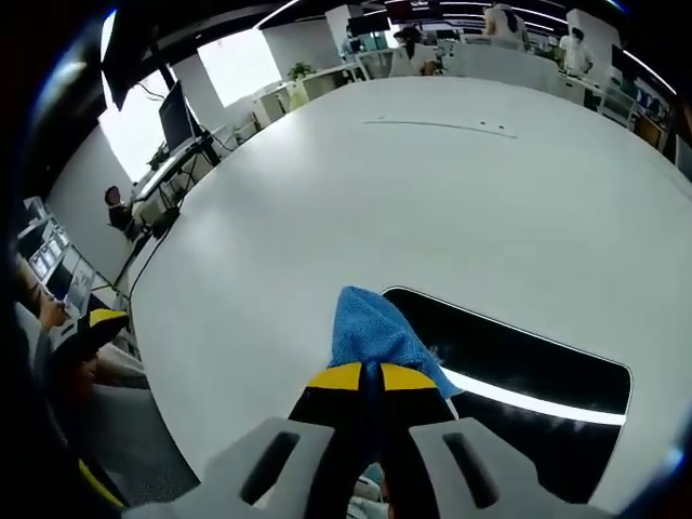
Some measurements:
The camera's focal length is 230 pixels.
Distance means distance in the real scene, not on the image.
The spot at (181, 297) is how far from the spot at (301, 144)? 0.355 meters
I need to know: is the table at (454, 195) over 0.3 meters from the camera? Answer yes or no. No
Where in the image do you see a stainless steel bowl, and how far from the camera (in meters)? I don't see any stainless steel bowl in this image.
